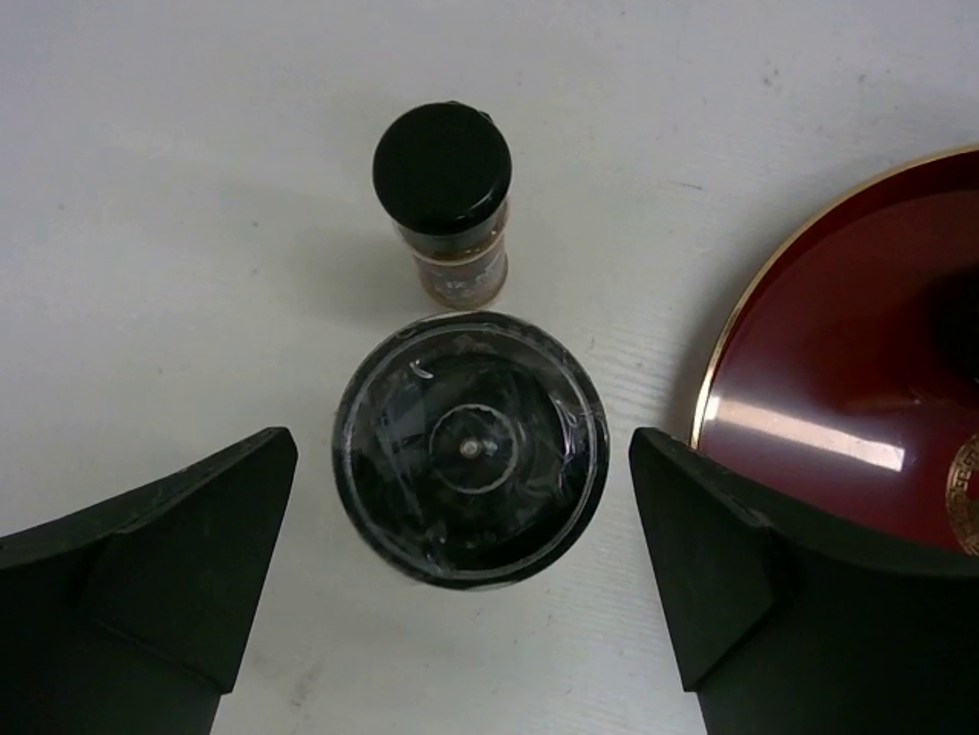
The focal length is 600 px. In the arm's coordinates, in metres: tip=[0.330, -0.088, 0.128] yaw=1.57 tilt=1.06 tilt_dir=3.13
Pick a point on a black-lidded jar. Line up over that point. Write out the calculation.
Black-lidded jar: pixel (444, 164)
Going straight down, the gripper lands at: (459, 442)
Gap right in the image ≈ -0.005 m
Gap up in the image ≈ 0.080 m
Image right, in the arm's axes = (cos(yaw), sin(yaw)) = (cos(1.57), sin(1.57)) = (0.001, 1.000)
Image up, in the arm's axes = (-sin(yaw), cos(yaw)) = (-1.000, 0.001)
Move = gap right * image right + gap up * image up = -0.005 * (0.001, 1.000) + 0.080 * (-1.000, 0.001) = (-0.080, -0.005) m
New position = tip + move = (0.330, -0.088) + (-0.080, -0.005) = (0.250, -0.093) m
Length of the move = sqrt((-0.080)^2 + (-0.005)^2) = 0.080 m
Already lined up (within 0.02 m)? 0.080 >= 0.02, so no
